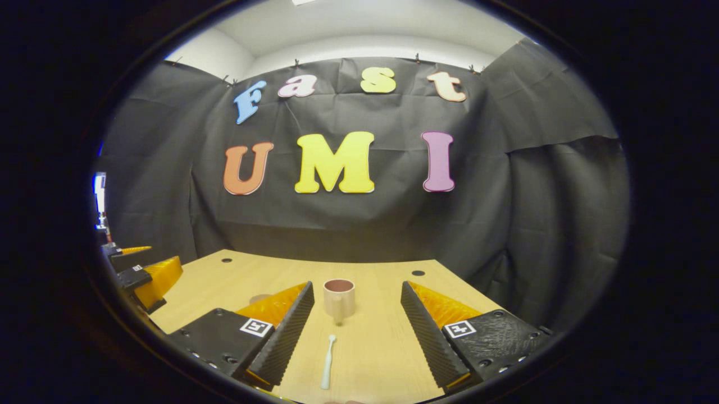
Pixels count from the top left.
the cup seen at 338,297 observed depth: 0.36 meters.
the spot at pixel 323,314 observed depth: 0.39 meters.
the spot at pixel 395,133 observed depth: 0.77 meters.
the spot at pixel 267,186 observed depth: 0.78 meters.
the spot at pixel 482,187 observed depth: 0.74 meters.
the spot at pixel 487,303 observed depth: 0.36 meters.
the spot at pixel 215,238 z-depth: 0.77 meters.
